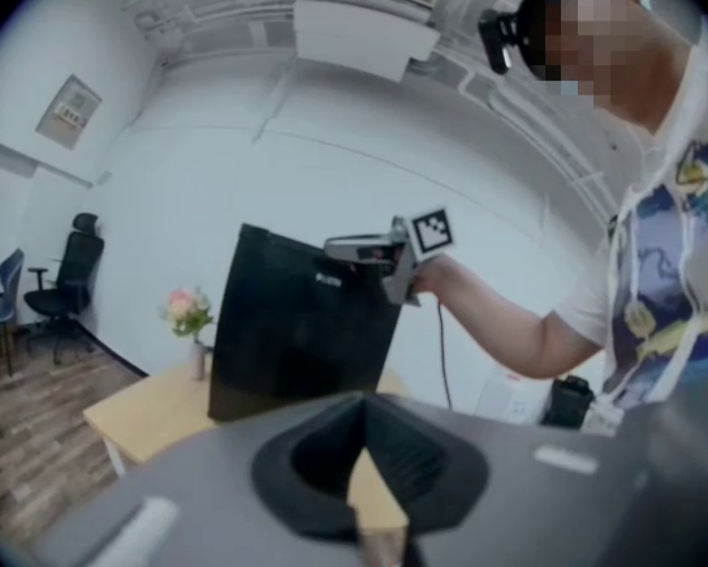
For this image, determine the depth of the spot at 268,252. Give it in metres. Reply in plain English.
The depth is 0.391 metres.
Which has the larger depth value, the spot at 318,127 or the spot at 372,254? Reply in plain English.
Looks like the spot at 318,127.
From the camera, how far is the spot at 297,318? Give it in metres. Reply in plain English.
It's 0.407 metres away.
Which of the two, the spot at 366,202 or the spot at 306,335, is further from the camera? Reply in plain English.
The spot at 366,202 is the more distant one.
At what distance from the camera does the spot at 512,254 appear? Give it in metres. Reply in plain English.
I'd estimate 1.360 metres.
